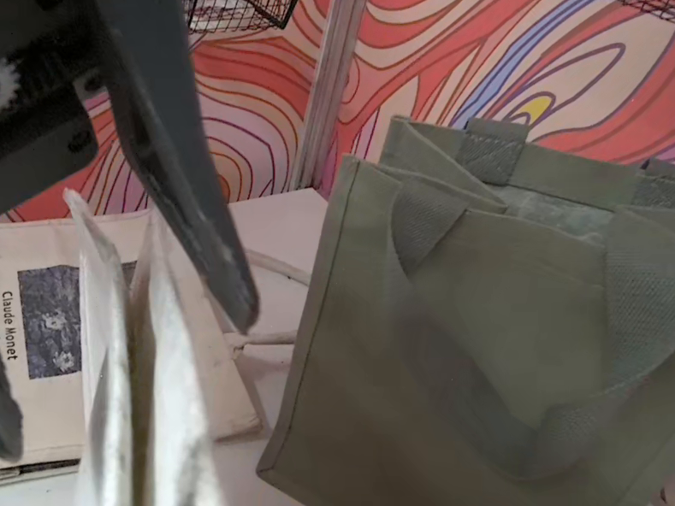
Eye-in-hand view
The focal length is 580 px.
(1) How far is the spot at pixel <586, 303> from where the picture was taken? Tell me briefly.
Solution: That's 40.3 centimetres.
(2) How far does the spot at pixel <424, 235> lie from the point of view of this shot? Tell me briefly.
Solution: The depth is 41.3 centimetres.
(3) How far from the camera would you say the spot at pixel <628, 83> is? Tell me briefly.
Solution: Close to 68.2 centimetres.
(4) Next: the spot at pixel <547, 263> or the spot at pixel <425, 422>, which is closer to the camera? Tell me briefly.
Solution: The spot at pixel <547, 263> is in front.
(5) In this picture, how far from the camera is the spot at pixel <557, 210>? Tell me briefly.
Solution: I'd say 49.7 centimetres.
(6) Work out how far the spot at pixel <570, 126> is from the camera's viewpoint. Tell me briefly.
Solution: Close to 72.7 centimetres.
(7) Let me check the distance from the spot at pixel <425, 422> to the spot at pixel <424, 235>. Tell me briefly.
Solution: Approximately 14.9 centimetres.
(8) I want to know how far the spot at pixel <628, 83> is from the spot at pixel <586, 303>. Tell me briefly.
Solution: Best guess: 35.0 centimetres.
